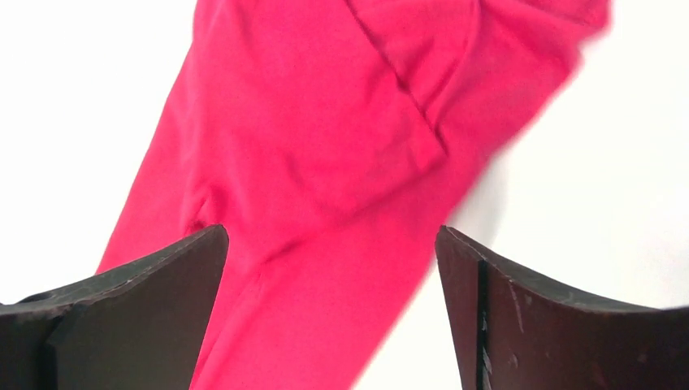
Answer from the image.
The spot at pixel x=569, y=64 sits 7.8 in from the camera.
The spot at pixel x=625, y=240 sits 7.7 in from the camera.
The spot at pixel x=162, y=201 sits 10.8 in from the camera.
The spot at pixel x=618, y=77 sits 7.6 in from the camera.
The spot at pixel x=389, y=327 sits 9.1 in from the camera.
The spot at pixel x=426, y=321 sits 8.9 in from the camera.
